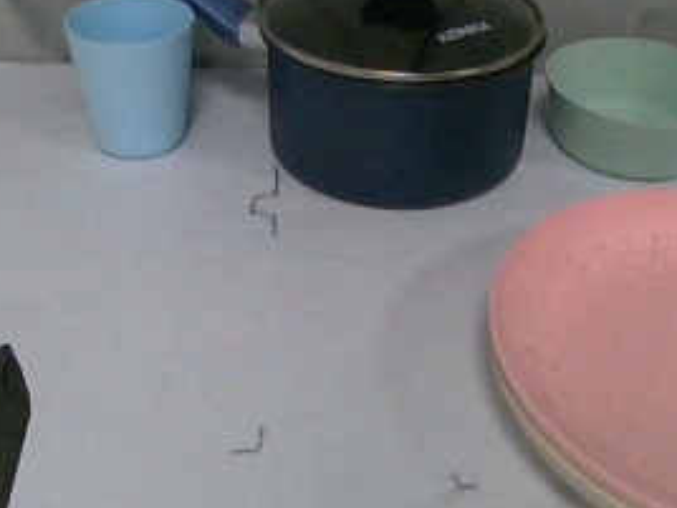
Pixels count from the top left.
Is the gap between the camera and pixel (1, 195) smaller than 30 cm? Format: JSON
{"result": false}
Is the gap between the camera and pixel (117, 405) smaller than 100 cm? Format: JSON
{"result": true}
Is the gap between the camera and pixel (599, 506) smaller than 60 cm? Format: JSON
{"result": true}
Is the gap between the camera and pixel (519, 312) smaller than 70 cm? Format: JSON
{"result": true}
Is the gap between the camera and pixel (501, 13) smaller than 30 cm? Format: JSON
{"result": false}
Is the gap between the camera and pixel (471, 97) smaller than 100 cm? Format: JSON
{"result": true}
